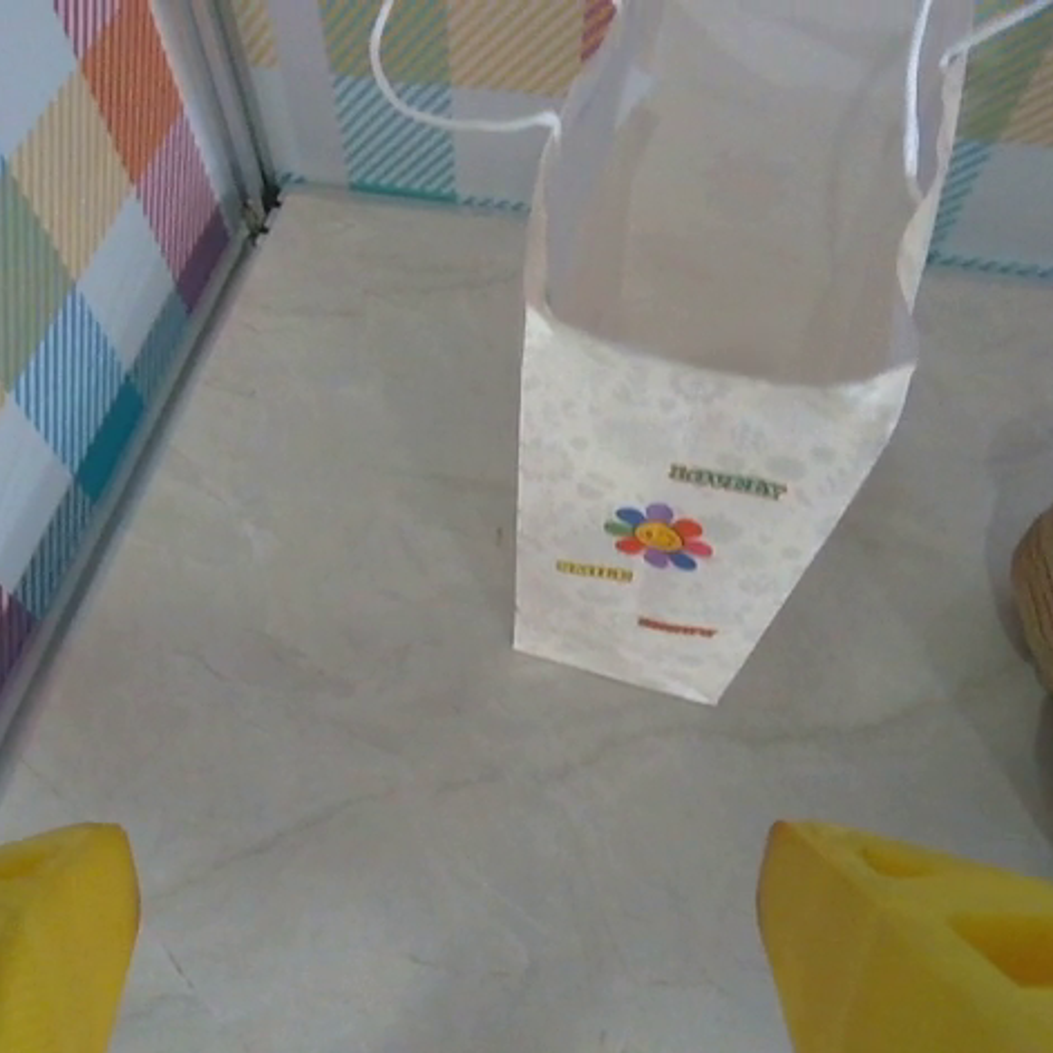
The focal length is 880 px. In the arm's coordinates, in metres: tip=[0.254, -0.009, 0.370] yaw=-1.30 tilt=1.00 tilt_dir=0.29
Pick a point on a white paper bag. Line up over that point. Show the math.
White paper bag: at (732, 229)
Spot straight below the gripper: (470, 1020)
Offset right in the picture ≈ 0.147 m
Offset up in the picture ≈ 0.360 m
Picture right, in the arm's axes = (cos(yaw), sin(yaw)) = (cos(-1.30), sin(-1.30)) = (0.267, -0.964)
Picture up, in the arm's axes = (-sin(yaw), cos(yaw)) = (0.964, 0.267)
Move = offset right × picture right + offset up × picture up = 0.147 × (0.267, -0.964) + 0.360 × (0.964, 0.267) = (0.386, -0.046) m
Target = tip + move = (0.254, -0.009) + (0.386, -0.046) = (0.640, -0.055) m
Length of the move = √(0.386² + (-0.046)²) = 0.389 m
Lined up already (within 0.02 m)? 0.389 ≥ 0.02, so no
